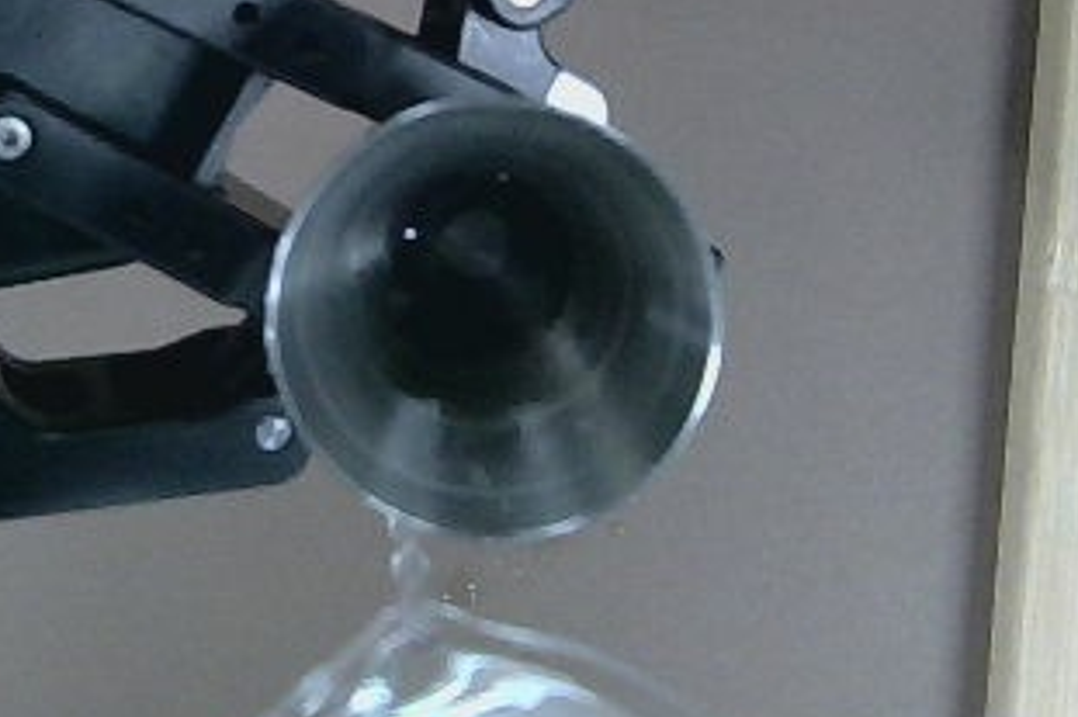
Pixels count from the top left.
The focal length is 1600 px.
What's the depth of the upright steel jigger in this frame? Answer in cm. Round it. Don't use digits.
twenty-one centimetres
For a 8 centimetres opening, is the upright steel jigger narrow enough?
yes
